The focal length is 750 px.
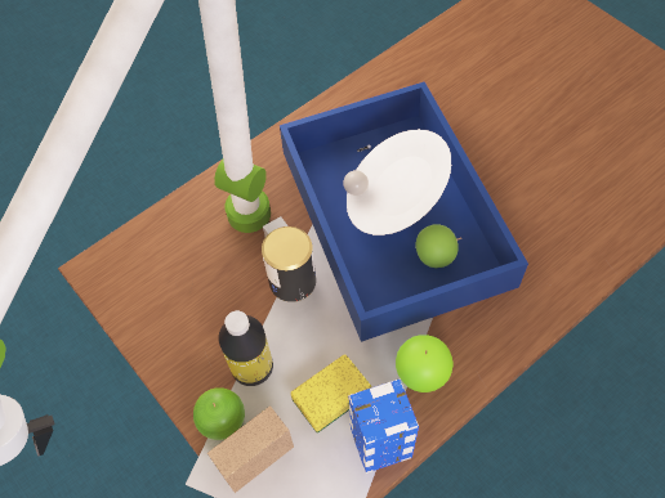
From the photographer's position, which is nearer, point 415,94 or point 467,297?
point 467,297

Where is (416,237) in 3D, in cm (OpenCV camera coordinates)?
(13.6, -1.9, 120.3)

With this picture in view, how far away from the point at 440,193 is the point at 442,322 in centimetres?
19.7

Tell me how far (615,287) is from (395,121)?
1.516ft

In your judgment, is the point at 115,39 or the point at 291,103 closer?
the point at 115,39

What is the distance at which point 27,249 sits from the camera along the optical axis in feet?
2.359

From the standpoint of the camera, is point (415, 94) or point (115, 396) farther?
point (115, 396)

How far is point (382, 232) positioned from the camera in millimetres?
1114

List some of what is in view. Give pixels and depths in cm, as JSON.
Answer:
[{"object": "plate", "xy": [401, 182], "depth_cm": 115.9}, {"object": "bottle", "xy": [245, 349], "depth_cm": 98.8}, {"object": "ball", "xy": [356, 183], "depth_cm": 115.9}, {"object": "box", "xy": [383, 425], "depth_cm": 90.4}]

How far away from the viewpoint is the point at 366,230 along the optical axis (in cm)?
113.4

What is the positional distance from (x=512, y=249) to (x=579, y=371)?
80.3 cm

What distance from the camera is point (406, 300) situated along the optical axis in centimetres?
106.7

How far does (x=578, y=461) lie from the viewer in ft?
5.491

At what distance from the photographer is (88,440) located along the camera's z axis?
173.5cm

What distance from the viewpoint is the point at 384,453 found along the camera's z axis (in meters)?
0.960

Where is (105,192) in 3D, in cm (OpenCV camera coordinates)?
(-64.0, -16.0, 209.4)

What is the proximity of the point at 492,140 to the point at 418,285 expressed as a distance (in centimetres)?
31.6

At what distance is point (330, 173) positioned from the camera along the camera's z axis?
1.274 m
